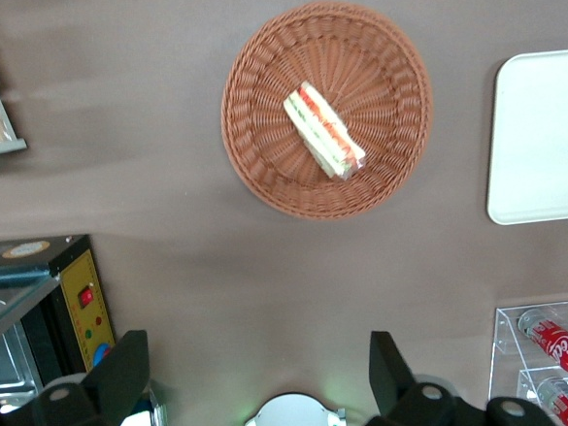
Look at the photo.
**Say the depth of the surface at (482, 208). (in inches) No need to be exact. Leave out the unit.**
24

**How far back from the lens is the surface at (502, 261) in inches? No need to be exact. Leave out the unit.**
26

**Let me check the distance from the surface at (172, 149) to the surface at (58, 207). (in inches) No need to be exact. Leave out the unit.**
8

**Kindly provide the distance between the surface at (199, 297) and the surface at (482, 208). (in inches) No need to be exact. Leave out the unit.**
20

